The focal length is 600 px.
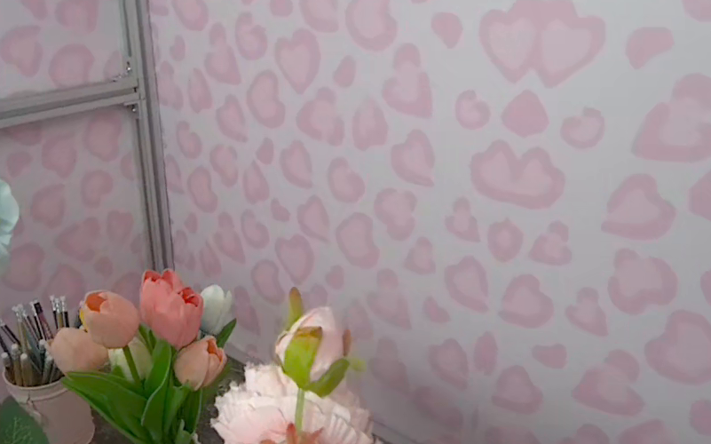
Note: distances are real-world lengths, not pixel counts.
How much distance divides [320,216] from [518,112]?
0.988 feet

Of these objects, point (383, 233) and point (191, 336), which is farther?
point (383, 233)

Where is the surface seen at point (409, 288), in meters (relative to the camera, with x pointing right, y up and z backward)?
(0.066, -0.081, -0.771)

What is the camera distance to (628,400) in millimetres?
652

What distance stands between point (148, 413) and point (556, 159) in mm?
454

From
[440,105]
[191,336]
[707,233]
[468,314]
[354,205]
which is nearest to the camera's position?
[191,336]

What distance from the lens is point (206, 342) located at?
44.3 cm

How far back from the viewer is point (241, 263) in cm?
94.2

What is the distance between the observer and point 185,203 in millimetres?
979

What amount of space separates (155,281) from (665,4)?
484 mm

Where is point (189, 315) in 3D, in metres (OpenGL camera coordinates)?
(-0.122, -0.064, -0.422)

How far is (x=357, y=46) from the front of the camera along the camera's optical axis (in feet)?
2.38

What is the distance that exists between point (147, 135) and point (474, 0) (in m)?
0.56

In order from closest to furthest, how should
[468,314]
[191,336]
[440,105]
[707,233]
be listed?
[191,336]
[707,233]
[440,105]
[468,314]

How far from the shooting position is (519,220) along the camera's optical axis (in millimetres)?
668

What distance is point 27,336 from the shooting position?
27.94 inches

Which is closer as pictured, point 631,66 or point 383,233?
point 631,66

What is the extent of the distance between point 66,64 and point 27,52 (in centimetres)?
5.6

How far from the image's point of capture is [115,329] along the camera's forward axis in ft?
1.28

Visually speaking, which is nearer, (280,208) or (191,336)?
(191,336)

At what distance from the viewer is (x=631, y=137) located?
0.59 m

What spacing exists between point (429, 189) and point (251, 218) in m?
0.31

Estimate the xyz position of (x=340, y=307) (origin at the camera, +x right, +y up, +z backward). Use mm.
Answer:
(-25, -116, -848)
